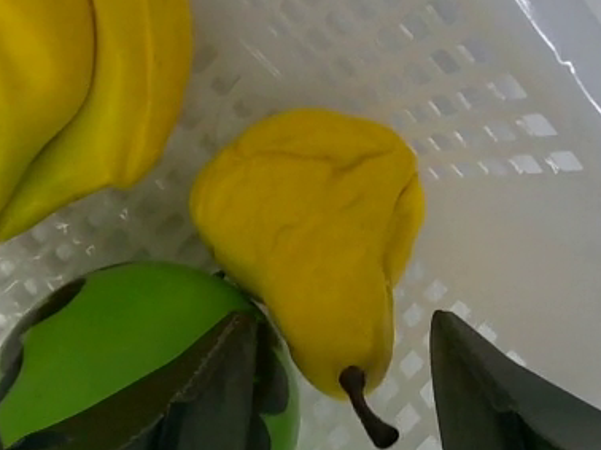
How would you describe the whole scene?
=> The camera looks down into a pale, translucent plastic container with a patterned grid of small openings or bumps. A crumpled yellow pear-shaped item lies in the middle, with more yellow shapes at the upper left and a green rounded item with dark markings at the lower left. Two dark gripper fingers reach in from the bottom edge.
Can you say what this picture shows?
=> A yellow pear-shaped object with a dark stem sits in a whitish, translucent plastic container beside a rounded green object and another yellow item, with dark gripper fingers at the bottom.
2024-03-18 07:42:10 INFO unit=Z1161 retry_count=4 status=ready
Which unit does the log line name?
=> The log line names unit Z1161.
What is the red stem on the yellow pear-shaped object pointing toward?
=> The stem is not red but dark, nearly black, and it points toward the bottom of the photo.
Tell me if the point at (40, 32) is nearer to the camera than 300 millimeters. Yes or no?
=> Yes.
